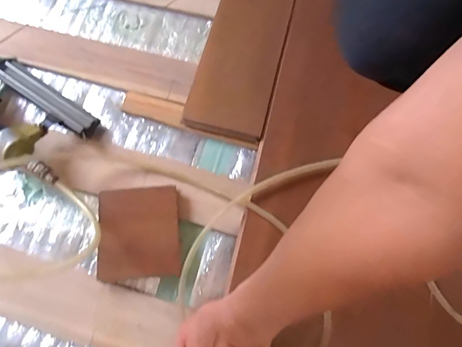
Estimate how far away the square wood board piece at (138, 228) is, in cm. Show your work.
Edges: (136, 188), (136, 278)
True span ≈ 12.3 cm
Span in pixels = 278 - 188 = 90 px
Focal length ≈ 350 px
Distance = focal length · true span / span in pixels = 350 · 12.3 / 90 = 47.8 cm
